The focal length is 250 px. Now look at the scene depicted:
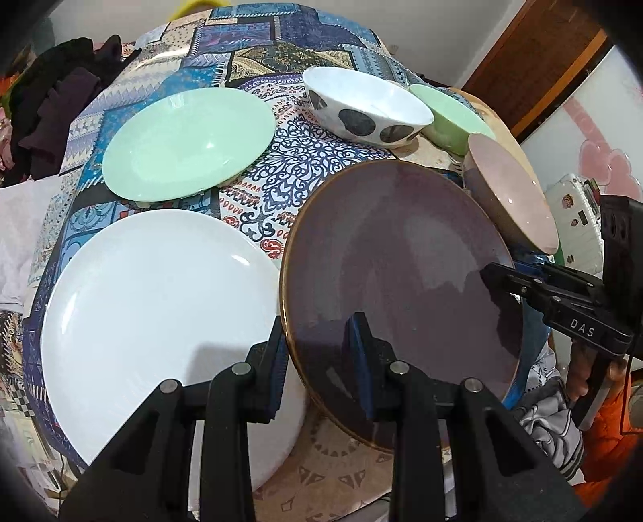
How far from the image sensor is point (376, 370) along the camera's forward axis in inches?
3.08

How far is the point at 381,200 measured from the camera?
0.16 m

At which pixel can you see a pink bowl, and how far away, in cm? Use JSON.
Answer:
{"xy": [510, 189], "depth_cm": 23.9}

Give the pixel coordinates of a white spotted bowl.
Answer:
[362, 109]

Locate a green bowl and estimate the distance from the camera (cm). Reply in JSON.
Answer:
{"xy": [450, 113], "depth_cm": 30.5}

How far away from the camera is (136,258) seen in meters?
0.14

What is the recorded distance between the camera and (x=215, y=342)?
13.1cm

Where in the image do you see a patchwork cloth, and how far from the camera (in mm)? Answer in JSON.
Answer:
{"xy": [289, 52], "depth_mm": 307}

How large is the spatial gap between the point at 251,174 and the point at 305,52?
32.9 cm

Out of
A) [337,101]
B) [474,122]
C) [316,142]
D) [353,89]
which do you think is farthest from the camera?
[474,122]

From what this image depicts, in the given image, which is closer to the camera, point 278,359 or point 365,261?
point 278,359

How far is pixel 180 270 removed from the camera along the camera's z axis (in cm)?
14.2

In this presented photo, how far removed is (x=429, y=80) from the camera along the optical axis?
161.0cm

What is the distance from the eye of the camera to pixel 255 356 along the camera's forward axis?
87 mm

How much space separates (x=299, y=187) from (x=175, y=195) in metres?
0.10

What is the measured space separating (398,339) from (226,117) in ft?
0.88

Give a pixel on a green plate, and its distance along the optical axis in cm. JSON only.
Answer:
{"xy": [189, 141], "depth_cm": 20.1}

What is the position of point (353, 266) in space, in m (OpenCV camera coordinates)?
(0.018, 0.003, 0.139)

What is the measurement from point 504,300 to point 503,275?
2.6cm

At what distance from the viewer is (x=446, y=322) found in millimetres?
149

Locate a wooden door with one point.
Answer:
[543,60]

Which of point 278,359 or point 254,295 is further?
point 254,295

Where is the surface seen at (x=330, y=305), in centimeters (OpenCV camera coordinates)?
(0.4, 2.3, 12.3)
